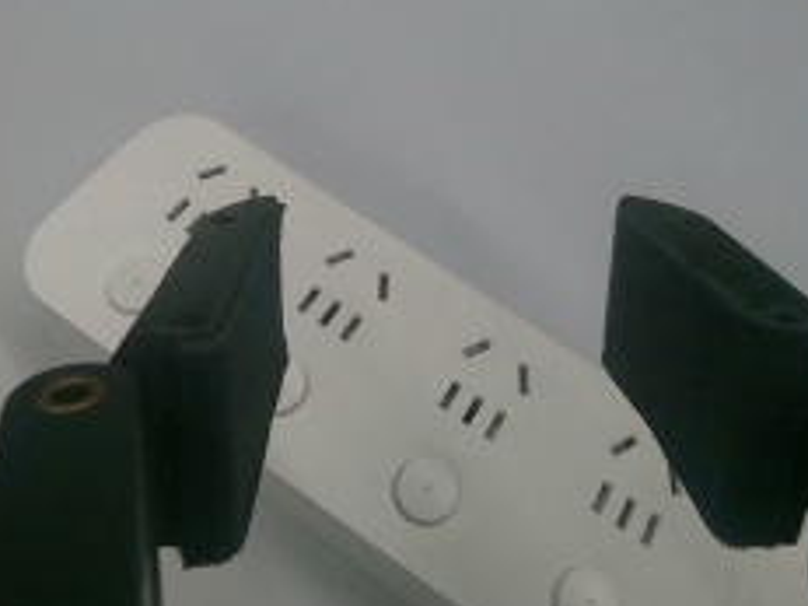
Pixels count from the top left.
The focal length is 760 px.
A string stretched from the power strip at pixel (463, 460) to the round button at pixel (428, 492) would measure 0.01 m.
